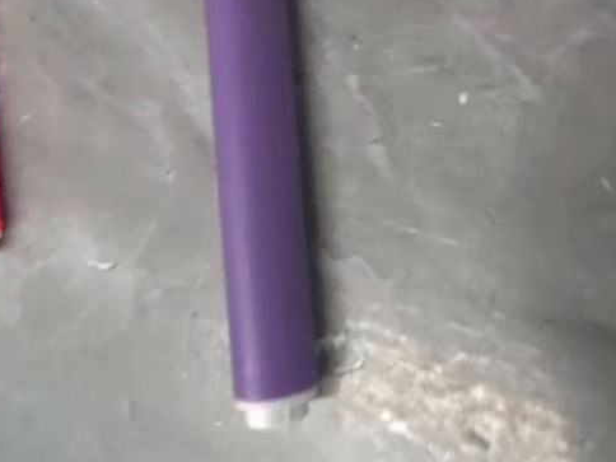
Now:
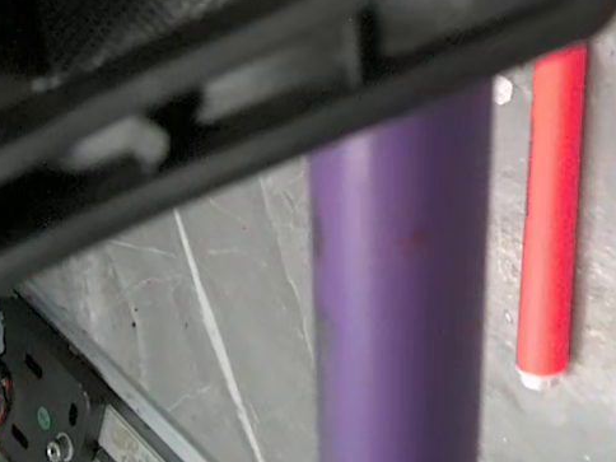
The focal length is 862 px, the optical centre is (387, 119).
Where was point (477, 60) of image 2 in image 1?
moved
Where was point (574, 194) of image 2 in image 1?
out of view
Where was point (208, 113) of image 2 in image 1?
moved
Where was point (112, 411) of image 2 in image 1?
out of view
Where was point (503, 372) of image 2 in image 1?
out of view
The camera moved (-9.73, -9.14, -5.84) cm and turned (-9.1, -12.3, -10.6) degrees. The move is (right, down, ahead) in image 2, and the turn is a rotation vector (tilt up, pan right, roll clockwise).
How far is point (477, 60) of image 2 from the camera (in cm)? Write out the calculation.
In image 1: it moved, so can't triangulate
Depth by eye ≈ 5.0 cm
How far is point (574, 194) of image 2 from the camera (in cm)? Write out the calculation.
In image 1: out of view, so can't triangulate
Depth by eye ≈ 25.2 cm
